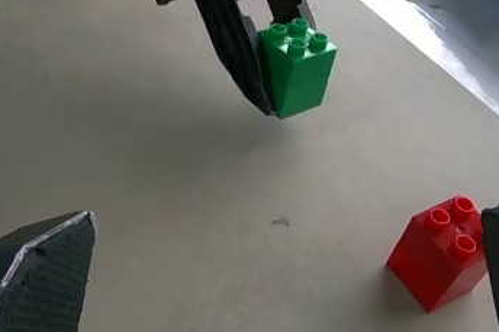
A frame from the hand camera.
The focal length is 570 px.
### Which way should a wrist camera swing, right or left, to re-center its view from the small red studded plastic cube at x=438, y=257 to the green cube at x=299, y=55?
left

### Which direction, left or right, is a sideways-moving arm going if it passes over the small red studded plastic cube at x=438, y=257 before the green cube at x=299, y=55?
left

